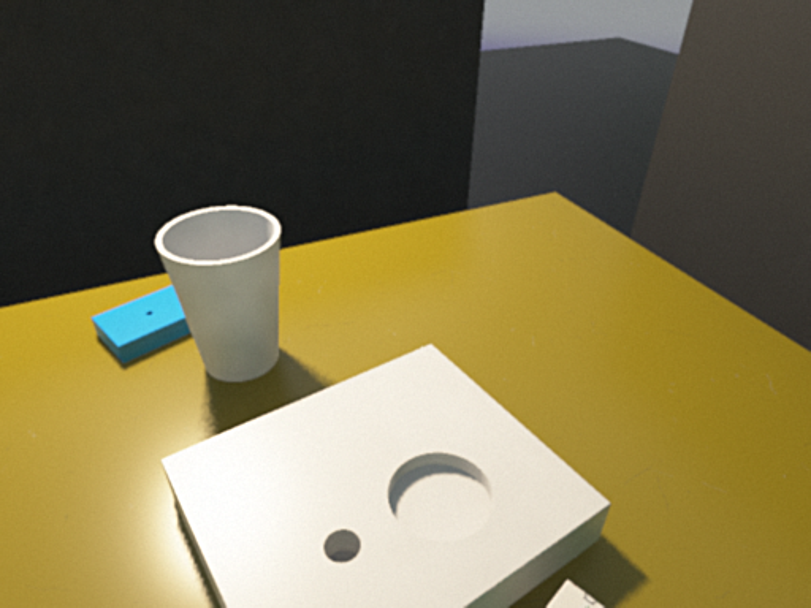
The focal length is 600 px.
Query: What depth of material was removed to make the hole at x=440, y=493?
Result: 1cm
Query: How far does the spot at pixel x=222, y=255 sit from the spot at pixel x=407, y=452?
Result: 20cm
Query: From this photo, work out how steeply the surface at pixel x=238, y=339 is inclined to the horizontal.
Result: 84°
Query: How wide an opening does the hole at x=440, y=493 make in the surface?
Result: 5cm
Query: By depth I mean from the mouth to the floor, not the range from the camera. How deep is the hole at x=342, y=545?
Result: 2cm
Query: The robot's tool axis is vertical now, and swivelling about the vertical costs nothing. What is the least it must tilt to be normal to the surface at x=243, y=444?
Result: 0°
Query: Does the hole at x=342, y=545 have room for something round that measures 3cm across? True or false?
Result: false
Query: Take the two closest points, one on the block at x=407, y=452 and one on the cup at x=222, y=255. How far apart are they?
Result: 6cm
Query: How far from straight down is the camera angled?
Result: 55°
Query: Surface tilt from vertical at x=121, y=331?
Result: 90°
